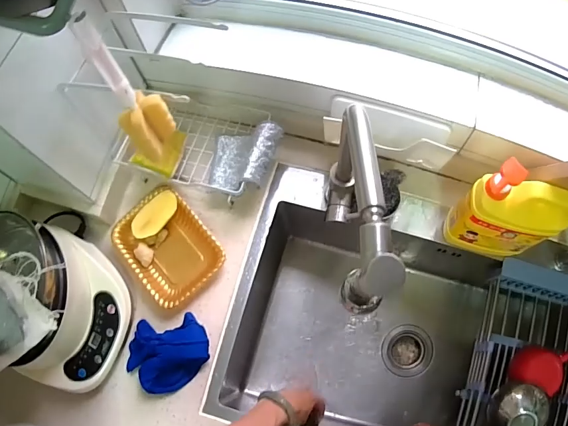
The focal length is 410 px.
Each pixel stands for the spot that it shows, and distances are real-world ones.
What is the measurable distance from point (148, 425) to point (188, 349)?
0.523ft

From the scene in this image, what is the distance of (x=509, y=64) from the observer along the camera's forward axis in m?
0.573

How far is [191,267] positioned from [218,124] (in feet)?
0.842

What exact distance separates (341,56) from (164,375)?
0.580 m

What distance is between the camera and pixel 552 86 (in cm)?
56.1

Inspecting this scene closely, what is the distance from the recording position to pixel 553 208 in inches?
17.65

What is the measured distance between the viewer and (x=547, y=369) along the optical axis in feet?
1.895

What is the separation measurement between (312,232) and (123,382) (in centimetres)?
48.1

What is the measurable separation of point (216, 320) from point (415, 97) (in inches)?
18.38

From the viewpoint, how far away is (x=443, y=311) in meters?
0.818

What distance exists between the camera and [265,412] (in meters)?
0.481

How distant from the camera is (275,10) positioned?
2.082 ft

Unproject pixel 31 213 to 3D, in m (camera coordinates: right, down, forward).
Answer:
(-0.499, -0.012, 0.696)

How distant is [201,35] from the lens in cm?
65.3

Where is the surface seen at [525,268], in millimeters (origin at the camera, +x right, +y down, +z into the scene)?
(461, 97, 678)

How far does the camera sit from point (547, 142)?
55.0 cm

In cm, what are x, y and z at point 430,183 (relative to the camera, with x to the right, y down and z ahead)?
(25.2, -5.5, 67.5)
